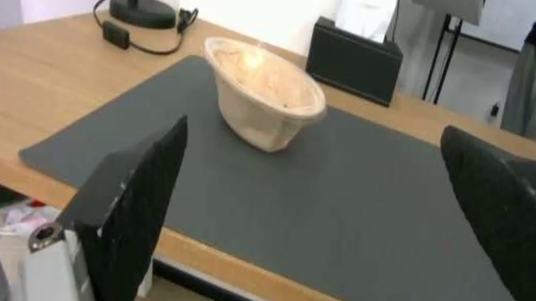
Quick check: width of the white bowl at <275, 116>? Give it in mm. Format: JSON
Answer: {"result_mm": 175}
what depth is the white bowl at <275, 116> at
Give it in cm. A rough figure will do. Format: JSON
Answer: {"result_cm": 38}
